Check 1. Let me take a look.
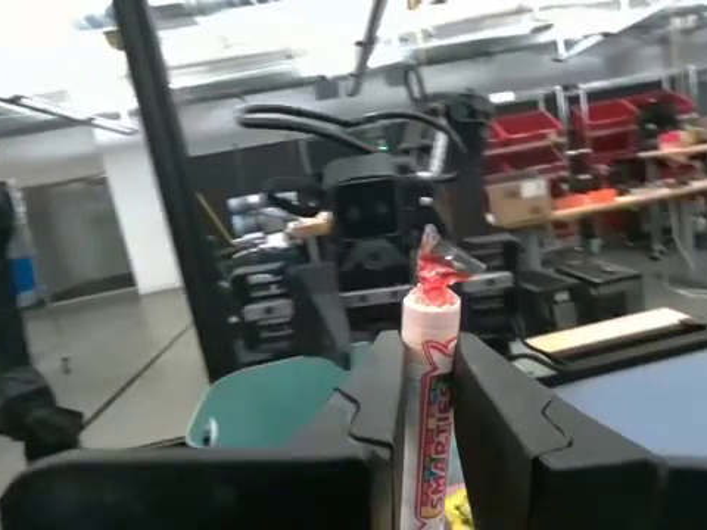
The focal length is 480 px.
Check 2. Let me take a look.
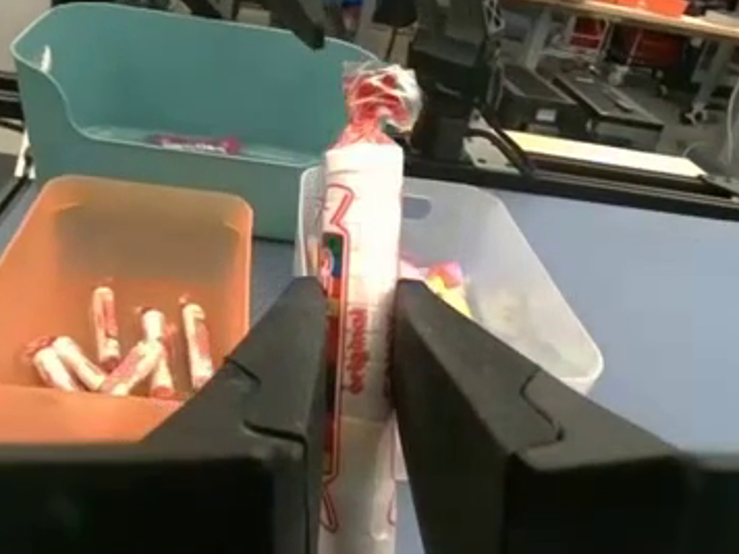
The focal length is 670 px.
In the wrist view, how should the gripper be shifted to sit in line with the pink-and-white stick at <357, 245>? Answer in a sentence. For a straight-on approach to the pink-and-white stick at <357, 245>, shift the end effector 0.2 cm to the left and 1.2 cm up.
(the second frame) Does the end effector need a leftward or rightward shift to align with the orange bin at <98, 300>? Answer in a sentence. Aligning the TCP with the orange bin at <98, 300> requires a shift to the left.
